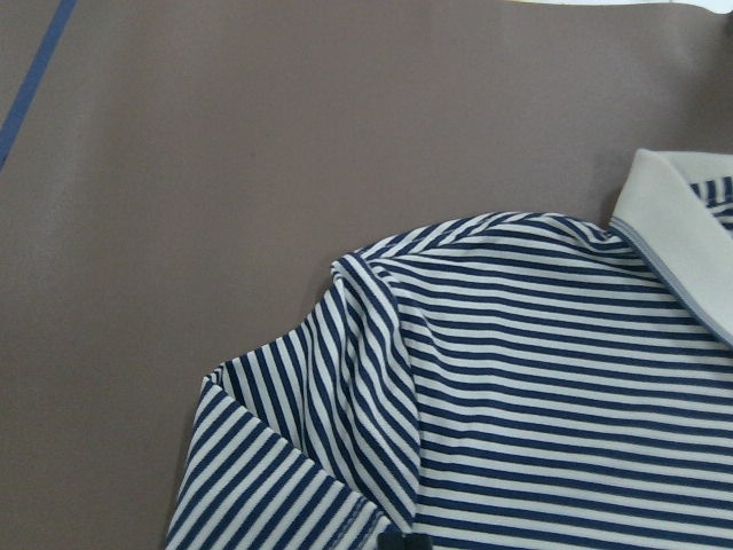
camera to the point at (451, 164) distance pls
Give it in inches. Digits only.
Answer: 10.0
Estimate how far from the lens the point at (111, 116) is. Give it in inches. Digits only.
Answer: 10.4
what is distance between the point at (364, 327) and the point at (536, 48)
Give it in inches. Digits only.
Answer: 7.3
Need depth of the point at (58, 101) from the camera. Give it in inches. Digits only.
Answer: 10.6
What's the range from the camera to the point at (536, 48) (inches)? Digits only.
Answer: 11.2
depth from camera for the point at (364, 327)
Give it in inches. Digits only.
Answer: 8.3
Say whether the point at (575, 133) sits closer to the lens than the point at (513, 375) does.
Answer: No.
